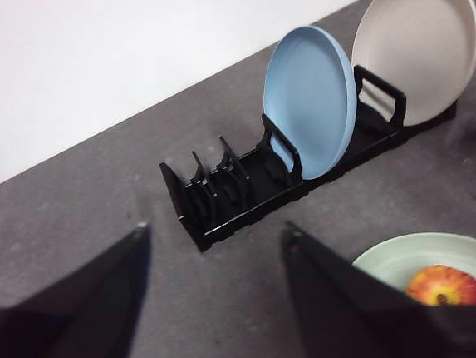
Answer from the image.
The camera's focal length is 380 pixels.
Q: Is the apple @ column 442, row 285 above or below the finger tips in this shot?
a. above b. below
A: b
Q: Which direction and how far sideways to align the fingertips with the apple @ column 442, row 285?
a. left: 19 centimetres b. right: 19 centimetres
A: b
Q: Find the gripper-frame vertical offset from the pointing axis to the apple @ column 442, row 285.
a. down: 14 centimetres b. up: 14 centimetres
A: a
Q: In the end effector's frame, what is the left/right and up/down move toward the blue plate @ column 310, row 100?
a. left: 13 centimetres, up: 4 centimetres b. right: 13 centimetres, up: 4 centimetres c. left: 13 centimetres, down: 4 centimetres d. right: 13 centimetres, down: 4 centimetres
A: d
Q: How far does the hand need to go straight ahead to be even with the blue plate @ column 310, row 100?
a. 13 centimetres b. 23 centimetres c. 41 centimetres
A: c
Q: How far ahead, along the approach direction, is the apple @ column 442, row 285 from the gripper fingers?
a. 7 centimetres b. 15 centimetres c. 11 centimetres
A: b
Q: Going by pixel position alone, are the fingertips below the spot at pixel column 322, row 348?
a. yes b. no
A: b
